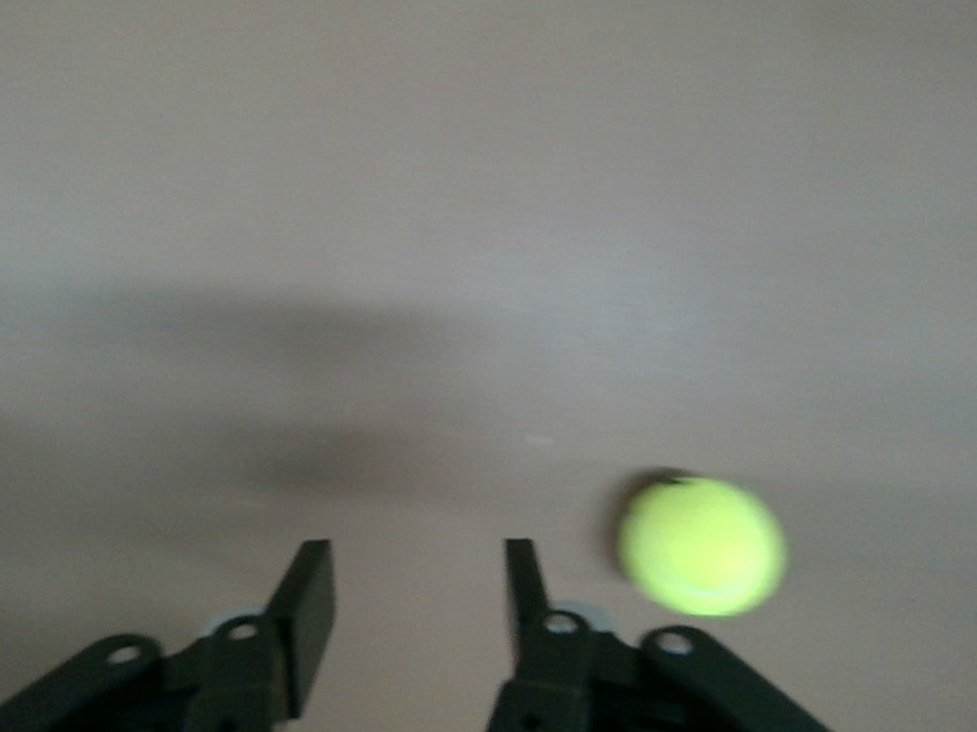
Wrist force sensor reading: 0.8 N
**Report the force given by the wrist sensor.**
0.8 N

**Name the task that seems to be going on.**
Probably picking up a ball

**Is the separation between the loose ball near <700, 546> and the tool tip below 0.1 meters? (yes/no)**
no

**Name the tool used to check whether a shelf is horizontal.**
A spirit level

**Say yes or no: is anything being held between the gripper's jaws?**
No

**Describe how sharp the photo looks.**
Blurry and soft

